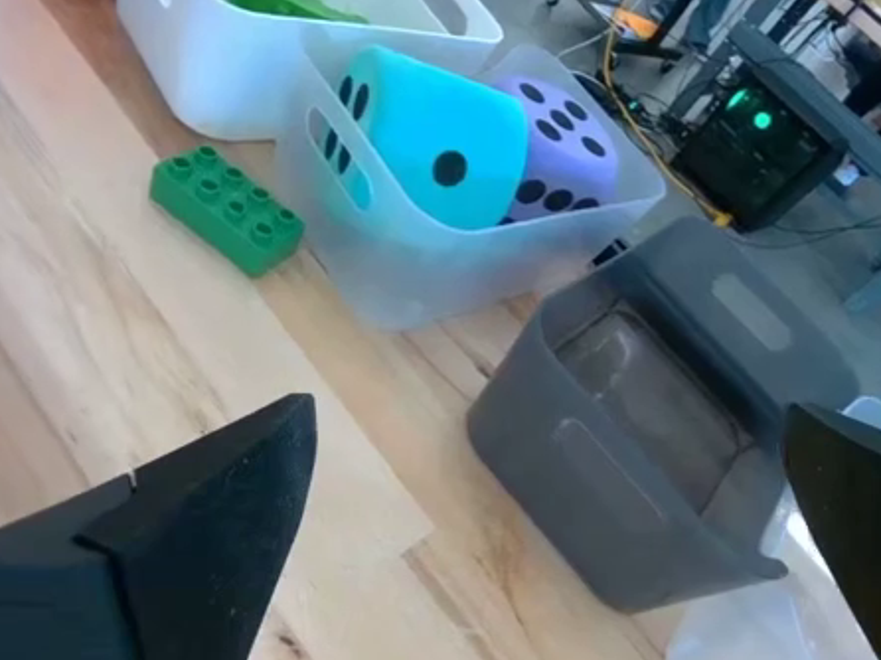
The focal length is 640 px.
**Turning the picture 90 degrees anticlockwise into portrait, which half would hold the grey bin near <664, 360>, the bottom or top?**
Top

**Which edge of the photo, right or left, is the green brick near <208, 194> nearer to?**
Left

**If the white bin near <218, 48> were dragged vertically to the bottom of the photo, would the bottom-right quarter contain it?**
No

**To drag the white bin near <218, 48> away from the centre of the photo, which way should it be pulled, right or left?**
Left

